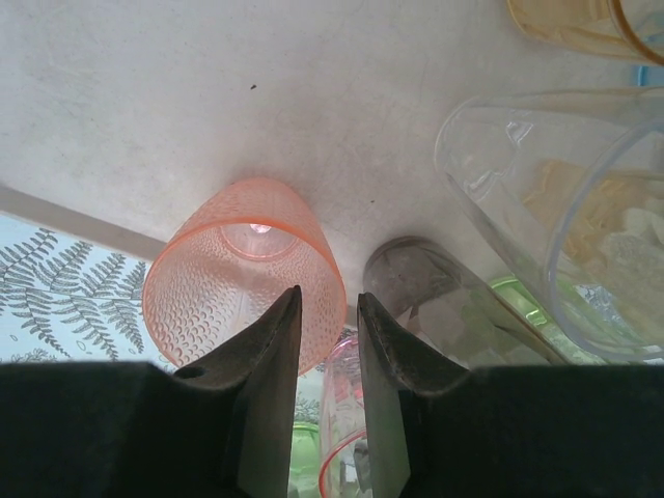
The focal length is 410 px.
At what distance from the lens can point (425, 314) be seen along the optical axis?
0.174 meters

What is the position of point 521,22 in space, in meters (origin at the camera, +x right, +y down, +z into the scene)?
(0.098, -0.118, 0.211)

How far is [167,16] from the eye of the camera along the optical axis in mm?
194

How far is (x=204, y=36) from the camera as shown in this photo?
199mm

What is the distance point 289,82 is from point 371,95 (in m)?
0.044

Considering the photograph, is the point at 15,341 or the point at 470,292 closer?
the point at 470,292

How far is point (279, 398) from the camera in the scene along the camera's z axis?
9.0cm

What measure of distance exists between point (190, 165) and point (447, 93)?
14.8 cm

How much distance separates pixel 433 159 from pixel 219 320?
0.149 meters

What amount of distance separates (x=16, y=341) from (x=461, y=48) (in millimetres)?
326

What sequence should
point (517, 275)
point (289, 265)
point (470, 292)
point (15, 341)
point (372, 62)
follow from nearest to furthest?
1. point (517, 275)
2. point (470, 292)
3. point (372, 62)
4. point (289, 265)
5. point (15, 341)

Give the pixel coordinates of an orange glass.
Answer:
(244,280)

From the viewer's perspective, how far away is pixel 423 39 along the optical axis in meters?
0.211

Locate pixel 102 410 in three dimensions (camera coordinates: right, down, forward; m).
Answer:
(-0.019, 0.013, 0.033)

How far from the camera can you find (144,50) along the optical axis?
199mm

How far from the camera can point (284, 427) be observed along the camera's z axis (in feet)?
0.324

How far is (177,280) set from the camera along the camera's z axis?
0.173 meters

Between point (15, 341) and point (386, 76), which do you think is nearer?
point (386, 76)
